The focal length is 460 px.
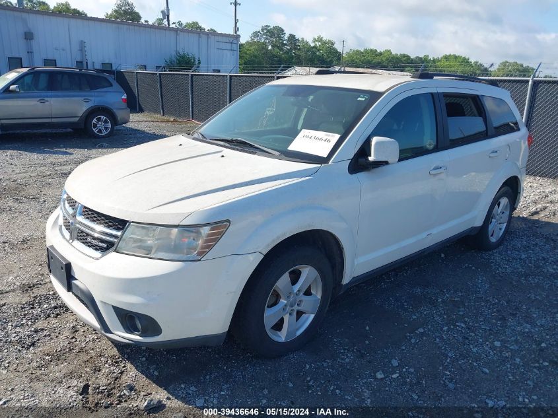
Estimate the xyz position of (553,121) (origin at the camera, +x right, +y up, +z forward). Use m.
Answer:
(5.06, 1.61, 8.48)

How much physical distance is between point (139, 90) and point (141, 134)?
7271 millimetres

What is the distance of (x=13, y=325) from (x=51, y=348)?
0.47 meters

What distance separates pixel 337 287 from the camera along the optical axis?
3.42m

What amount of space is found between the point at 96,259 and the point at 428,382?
2.20m

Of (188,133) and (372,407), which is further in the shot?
(188,133)

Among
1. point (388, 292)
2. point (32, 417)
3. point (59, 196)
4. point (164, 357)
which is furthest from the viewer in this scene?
point (59, 196)

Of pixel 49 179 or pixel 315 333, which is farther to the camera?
pixel 49 179

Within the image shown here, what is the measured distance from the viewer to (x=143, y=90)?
19219 mm

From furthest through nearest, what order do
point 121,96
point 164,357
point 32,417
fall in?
1. point 121,96
2. point 164,357
3. point 32,417

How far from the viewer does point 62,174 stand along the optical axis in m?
8.05

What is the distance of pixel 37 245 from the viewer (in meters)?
4.88

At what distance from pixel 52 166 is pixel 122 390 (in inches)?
281

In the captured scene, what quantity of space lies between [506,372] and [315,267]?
147cm

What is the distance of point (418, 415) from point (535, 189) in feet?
22.0

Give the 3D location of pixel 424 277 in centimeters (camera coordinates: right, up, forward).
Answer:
(143, -67, 451)

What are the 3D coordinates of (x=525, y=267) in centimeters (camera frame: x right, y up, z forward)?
(259, -62, 484)

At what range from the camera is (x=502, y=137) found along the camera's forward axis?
4.76 m

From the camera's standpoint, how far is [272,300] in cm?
298

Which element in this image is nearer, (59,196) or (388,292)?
(388,292)

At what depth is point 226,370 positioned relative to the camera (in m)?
2.99

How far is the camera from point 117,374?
2912 mm

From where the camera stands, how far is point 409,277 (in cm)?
449
